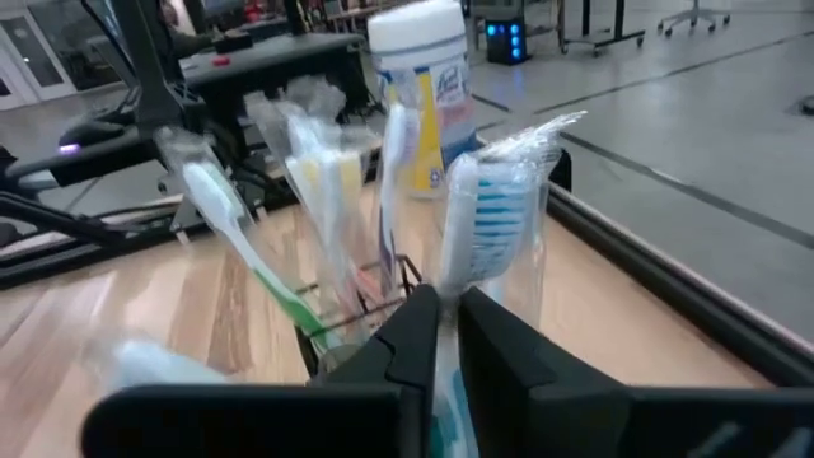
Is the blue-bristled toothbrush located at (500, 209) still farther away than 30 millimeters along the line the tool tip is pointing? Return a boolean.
false
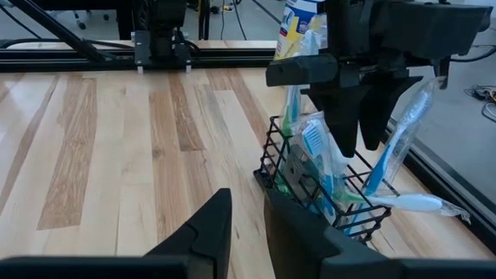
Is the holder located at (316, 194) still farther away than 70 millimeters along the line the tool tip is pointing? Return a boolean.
true
